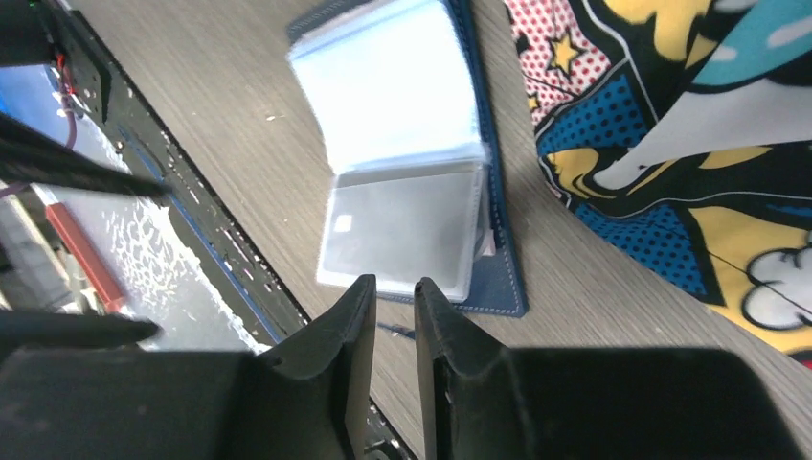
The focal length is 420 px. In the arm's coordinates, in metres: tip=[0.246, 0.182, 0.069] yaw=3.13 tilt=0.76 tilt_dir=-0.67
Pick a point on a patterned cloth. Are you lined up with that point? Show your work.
Patterned cloth: pixel (669, 80)
Going straight down, the gripper lands at: (434, 256)
Gap right in the picture: about 0.066 m
Gap up in the picture: about 0.071 m
Picture right, in the arm's axes = (cos(yaw), sin(yaw)) = (cos(3.13), sin(3.13)) = (-1.000, 0.012)
Picture up, in the arm's axes = (-sin(yaw), cos(yaw)) = (-0.012, -1.000)
Move = gap right * picture right + gap up * picture up = 0.066 * (-1.000, 0.012) + 0.071 * (-0.012, -1.000) = (-0.067, -0.070) m
New position = tip + move = (0.246, 0.182) + (-0.067, -0.070) = (0.179, 0.112) m
Distance to move = sqrt((-0.067)^2 + (-0.070)^2) = 0.097 m
Lined up (within 0.02 m)? 0.097 >= 0.02, so no
